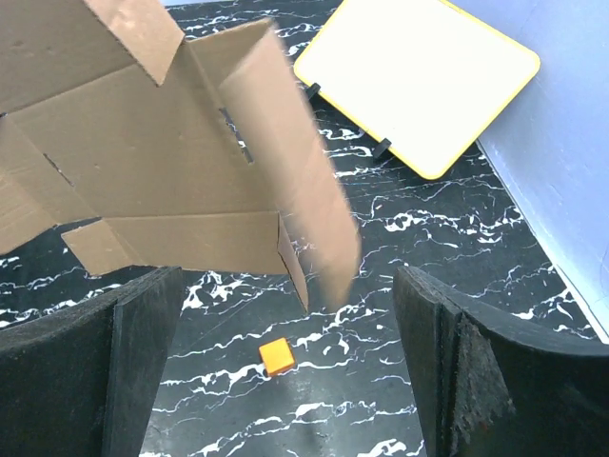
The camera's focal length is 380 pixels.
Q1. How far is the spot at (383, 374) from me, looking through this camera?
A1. 40.9 centimeters

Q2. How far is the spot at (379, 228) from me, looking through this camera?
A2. 50.1 centimeters

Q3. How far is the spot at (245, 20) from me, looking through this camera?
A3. 71.4 centimeters

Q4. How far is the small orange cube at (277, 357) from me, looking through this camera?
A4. 38.1 centimeters

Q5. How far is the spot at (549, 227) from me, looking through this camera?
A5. 50.7 centimeters

